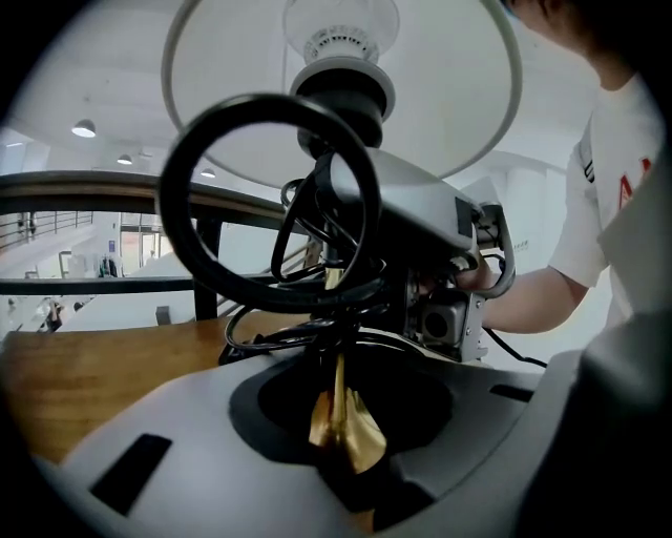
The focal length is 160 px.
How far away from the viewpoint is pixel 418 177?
57mm

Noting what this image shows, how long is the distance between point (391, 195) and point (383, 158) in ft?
0.059

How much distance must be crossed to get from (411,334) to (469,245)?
3.43 inches

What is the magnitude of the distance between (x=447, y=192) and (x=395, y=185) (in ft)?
0.104

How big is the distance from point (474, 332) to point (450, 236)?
0.083 meters

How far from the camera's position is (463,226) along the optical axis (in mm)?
65

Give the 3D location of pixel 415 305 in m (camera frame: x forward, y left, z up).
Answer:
(0.123, -0.066, -0.031)

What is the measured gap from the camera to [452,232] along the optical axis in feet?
0.203

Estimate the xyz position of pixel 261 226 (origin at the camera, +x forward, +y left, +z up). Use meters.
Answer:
(0.403, 0.204, 0.116)

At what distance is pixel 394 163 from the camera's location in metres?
0.055

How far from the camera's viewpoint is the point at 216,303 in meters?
0.359

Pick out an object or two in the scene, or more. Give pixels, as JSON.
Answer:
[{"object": "dark railing", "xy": [84, 192]}, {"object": "black cord", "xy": [261, 200]}, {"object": "brass stem", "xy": [336, 410]}]

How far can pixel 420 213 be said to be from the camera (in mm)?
57

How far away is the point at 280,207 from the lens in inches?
16.48

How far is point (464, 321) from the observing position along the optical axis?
0.090 m
